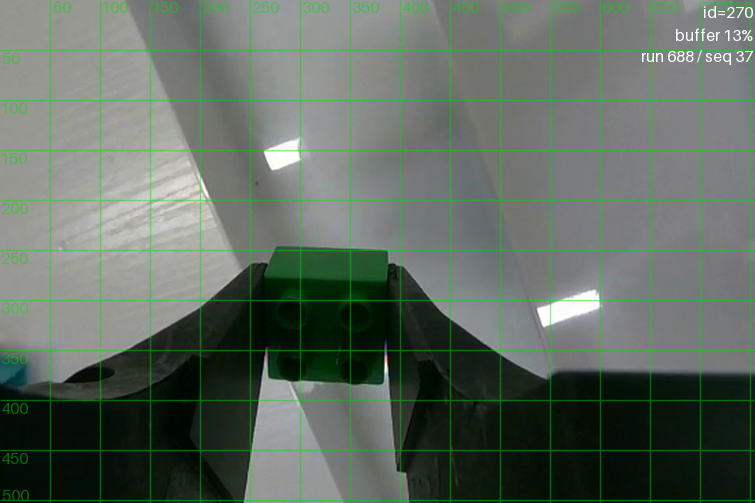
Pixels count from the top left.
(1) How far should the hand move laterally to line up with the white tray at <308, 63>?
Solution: Left by 0.4 inches
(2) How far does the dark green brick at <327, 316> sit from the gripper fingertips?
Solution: 0.7 inches
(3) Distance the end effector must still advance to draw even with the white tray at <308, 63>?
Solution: 3.5 inches
